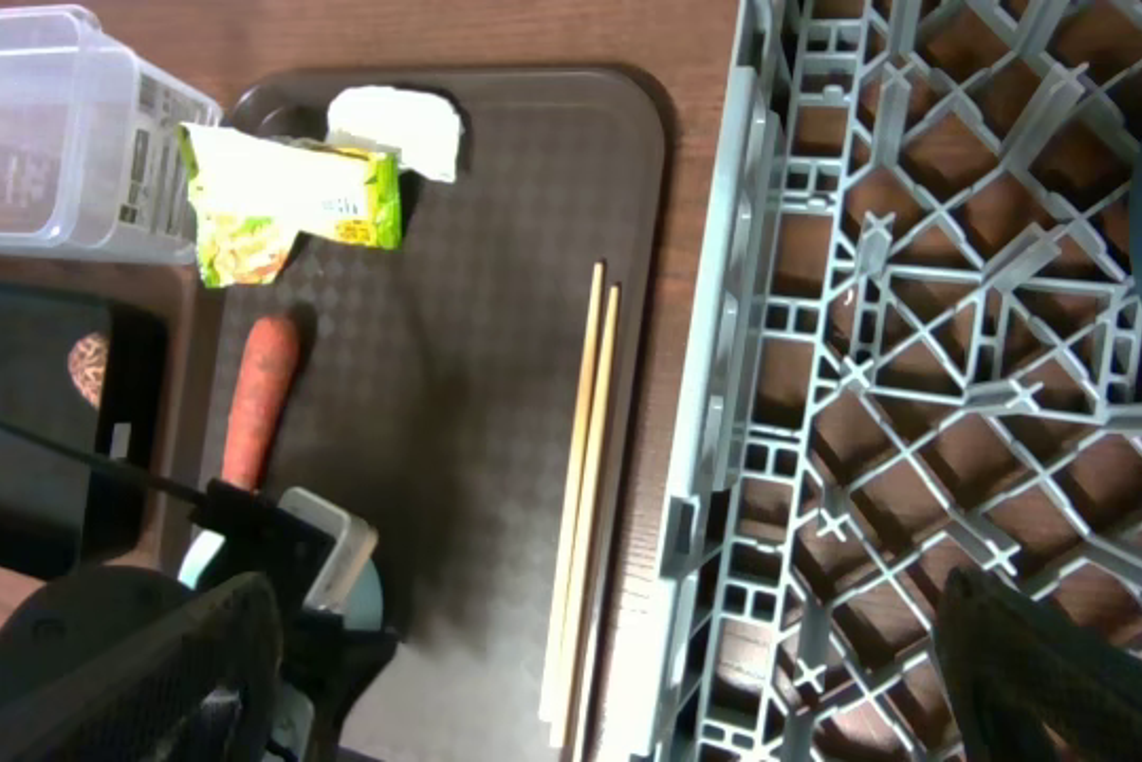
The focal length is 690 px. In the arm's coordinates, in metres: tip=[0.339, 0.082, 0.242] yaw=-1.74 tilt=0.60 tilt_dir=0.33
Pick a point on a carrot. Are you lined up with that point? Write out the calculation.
Carrot: pixel (271, 352)
Where the gripper would land if lowered vertically: (776, 495)
Offset right in the picture ≈ -0.287 m
Offset up in the picture ≈ 0.075 m
Picture right, in the arm's axes = (cos(yaw), sin(yaw)) = (cos(-1.74), sin(-1.74)) = (-0.168, -0.986)
Picture up, in the arm's axes = (-sin(yaw), cos(yaw)) = (0.986, -0.168)
Move = offset right * picture right + offset up * picture up = -0.287 * (-0.168, -0.986) + 0.075 * (0.986, -0.168) = (0.122, 0.270) m
New position = tip + move = (0.339, 0.082) + (0.122, 0.270) = (0.461, 0.352) m
Length of the move = sqrt(0.122^2 + 0.270^2) = 0.296 m
Lined up (within 0.02 m)? 0.296 >= 0.02, so no
